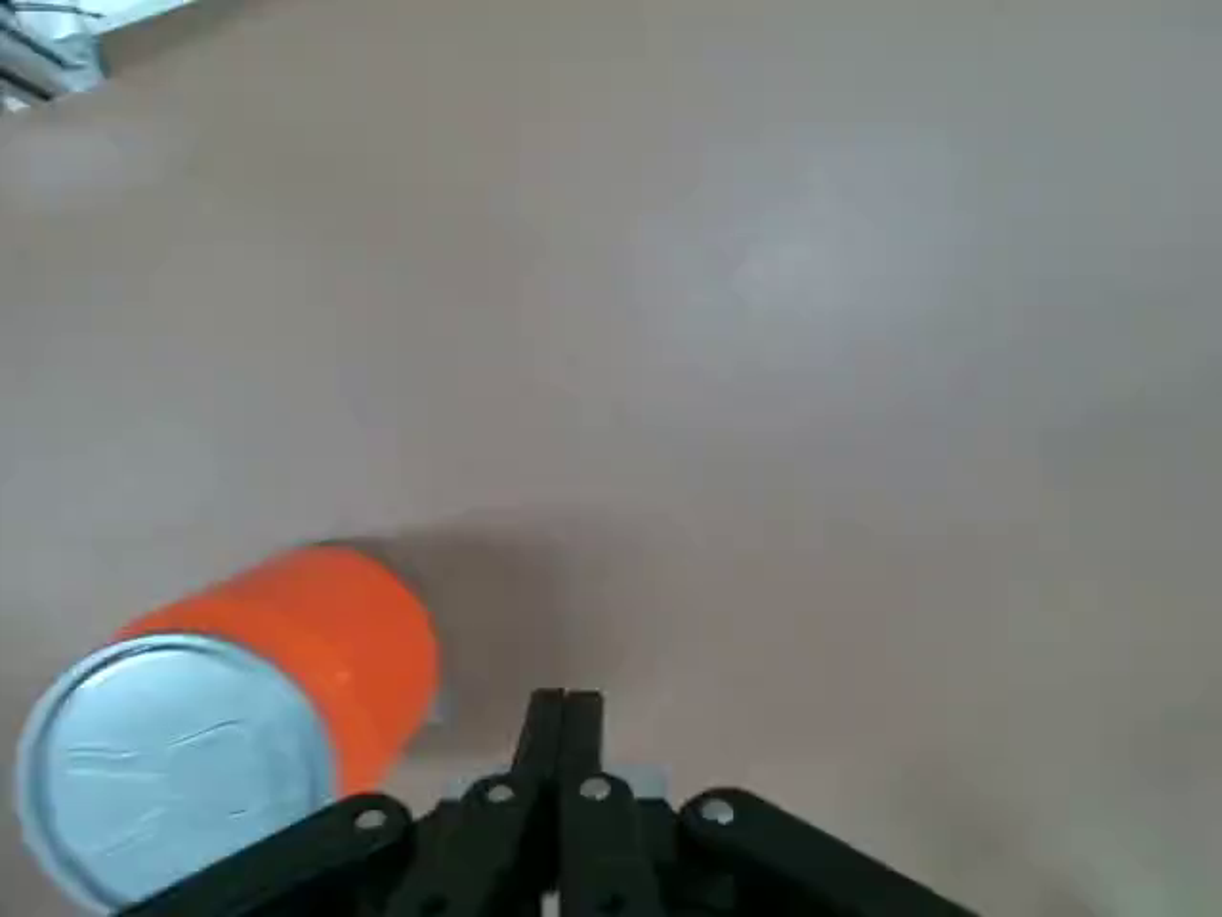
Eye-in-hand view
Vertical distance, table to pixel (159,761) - 0.211 m.
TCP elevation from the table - 0.422 m.
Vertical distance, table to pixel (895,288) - 0.000 m.
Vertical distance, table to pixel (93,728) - 0.212 m.
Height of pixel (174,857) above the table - 0.214 m.
